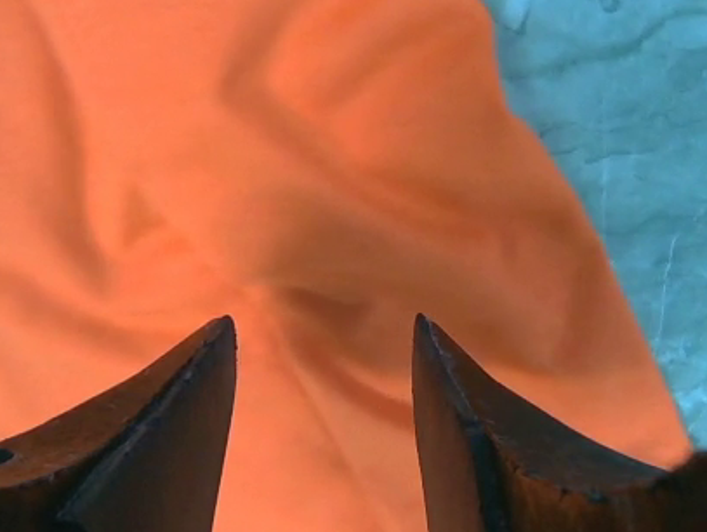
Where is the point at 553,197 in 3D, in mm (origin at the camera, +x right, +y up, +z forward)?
(49, 17, 168)

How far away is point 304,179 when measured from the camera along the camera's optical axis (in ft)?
0.539

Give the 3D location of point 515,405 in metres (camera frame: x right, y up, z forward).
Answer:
(0.023, -0.020, 0.097)

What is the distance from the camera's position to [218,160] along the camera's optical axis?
164mm

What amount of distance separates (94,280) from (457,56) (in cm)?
10.7

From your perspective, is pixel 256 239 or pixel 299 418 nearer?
pixel 256 239

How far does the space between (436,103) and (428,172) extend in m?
0.016

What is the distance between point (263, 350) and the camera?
0.187 meters

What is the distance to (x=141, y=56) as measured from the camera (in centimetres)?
15.5

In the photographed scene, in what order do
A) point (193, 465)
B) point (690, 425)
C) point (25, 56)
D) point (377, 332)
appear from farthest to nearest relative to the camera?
point (690, 425) → point (377, 332) → point (25, 56) → point (193, 465)

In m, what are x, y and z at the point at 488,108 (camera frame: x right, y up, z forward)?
(0.032, 0.037, 0.160)

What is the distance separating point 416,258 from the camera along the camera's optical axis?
0.562 feet

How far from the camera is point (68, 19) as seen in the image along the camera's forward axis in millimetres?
151

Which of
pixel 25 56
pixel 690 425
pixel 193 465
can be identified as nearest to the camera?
pixel 193 465

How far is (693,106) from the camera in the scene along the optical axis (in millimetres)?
165

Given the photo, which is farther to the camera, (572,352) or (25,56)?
(572,352)

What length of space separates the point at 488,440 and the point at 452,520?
0.016 meters

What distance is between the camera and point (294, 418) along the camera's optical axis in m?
0.196

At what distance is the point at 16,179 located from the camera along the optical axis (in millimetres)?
164

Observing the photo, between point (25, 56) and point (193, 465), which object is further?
point (25, 56)

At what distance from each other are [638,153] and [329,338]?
0.299ft

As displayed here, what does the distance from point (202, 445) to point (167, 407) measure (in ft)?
0.077
